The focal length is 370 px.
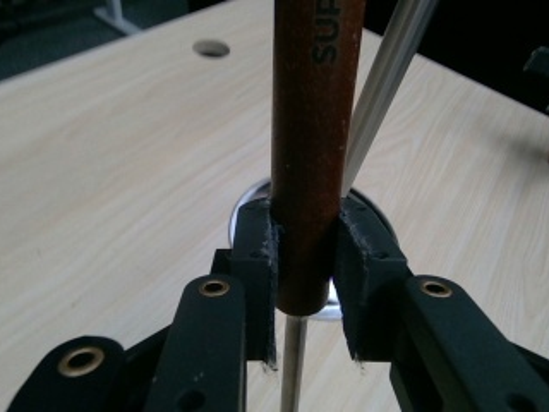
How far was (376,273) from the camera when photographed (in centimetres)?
7.4

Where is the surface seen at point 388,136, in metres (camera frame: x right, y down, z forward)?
(0.133, -0.081, 0.437)

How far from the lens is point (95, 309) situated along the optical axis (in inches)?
9.91

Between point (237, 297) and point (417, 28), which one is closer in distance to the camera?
point (237, 297)

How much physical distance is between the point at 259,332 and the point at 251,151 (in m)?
0.31

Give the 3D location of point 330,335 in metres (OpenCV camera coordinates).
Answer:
(0.040, 0.094, 0.270)

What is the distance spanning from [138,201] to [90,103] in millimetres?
147

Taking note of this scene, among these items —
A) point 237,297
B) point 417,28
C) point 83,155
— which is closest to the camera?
point 237,297

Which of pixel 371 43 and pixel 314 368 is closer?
pixel 314 368

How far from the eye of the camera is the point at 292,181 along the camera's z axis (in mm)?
82

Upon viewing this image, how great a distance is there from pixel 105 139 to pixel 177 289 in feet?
0.58

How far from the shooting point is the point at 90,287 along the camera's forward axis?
26.1cm

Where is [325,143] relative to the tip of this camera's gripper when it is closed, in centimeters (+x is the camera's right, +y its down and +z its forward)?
(0.3, -2.1, -3.5)

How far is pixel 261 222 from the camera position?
0.286 ft

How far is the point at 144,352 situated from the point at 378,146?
0.39 metres

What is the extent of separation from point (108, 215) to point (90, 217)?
14 millimetres

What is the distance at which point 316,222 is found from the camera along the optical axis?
0.09 metres

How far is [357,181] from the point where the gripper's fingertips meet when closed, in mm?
278

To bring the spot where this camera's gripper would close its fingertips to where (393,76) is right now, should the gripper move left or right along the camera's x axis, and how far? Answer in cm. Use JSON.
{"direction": "right", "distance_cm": 5.6}

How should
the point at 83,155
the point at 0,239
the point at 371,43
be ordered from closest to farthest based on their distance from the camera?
1. the point at 0,239
2. the point at 83,155
3. the point at 371,43

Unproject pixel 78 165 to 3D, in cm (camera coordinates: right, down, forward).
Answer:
(-17.7, -3.6, 33.1)

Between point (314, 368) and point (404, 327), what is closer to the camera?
point (404, 327)

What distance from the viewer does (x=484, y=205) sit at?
0.39 metres

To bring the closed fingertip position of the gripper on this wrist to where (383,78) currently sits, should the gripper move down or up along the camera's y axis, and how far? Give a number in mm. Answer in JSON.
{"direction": "up", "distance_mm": 77}

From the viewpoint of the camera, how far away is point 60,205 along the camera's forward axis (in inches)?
11.85

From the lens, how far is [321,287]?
9.7 cm

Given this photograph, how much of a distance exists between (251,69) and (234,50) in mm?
50
